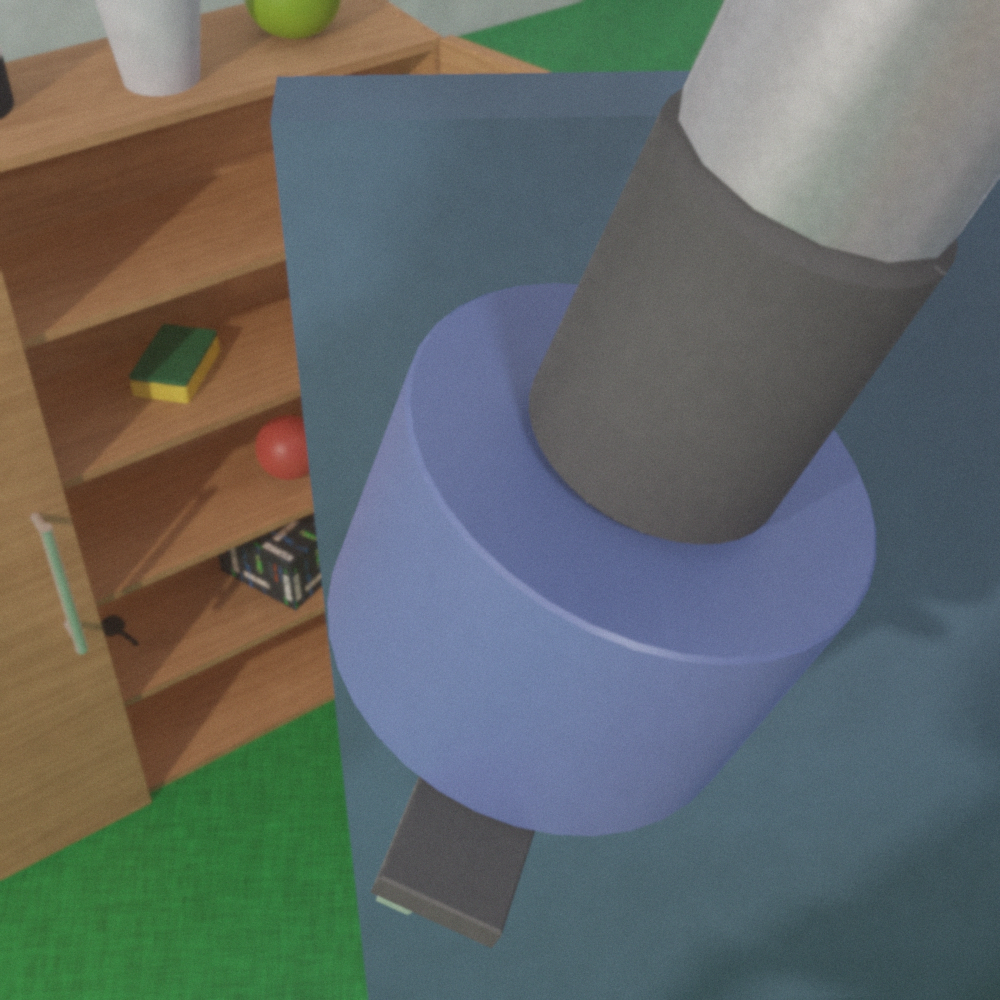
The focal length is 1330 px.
Need to know if the spot at pixel x=506, y=60 is further from the camera than the spot at pixel x=526, y=708.

yes

Report the depth difference of the spot at pixel x=298, y=699 with respect to the spot at pixel x=650, y=401.

The front-to-back separation from the spot at pixel x=650, y=401 back to the spot at pixel x=298, y=699 is 140.4cm.

I need the actual distance from the spot at pixel x=694, y=199 to the spot at pixel x=526, y=708, not the on-screen one.

The Euclidean distance from the spot at pixel x=694, y=199 to the spot at pixel x=526, y=708 measures 8.0cm.

Along the viewing direction, how far away is the spot at pixel x=665, y=477?

The camera sees the spot at pixel x=665, y=477 at a depth of 18.9cm.

Estimate the camera's range to the spot at pixel x=694, y=199.

The camera sees the spot at pixel x=694, y=199 at a depth of 16.5cm.

